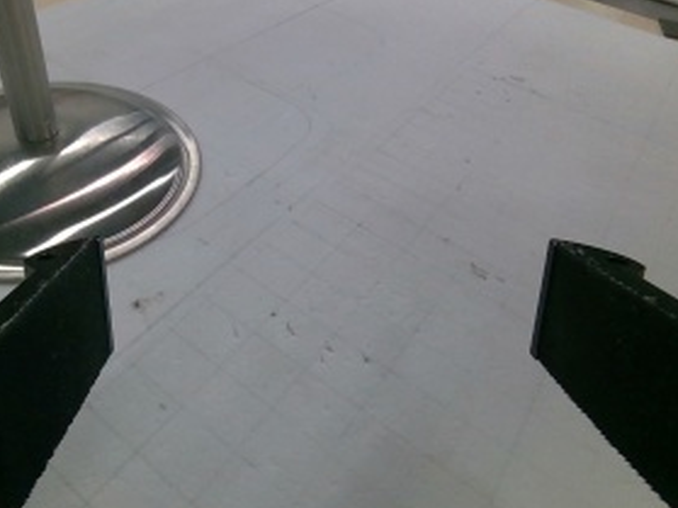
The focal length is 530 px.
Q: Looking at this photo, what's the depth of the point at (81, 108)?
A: Approximately 259 mm.
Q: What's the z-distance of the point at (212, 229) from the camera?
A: Approximately 229 mm.
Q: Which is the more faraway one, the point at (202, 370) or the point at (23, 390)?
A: The point at (202, 370).
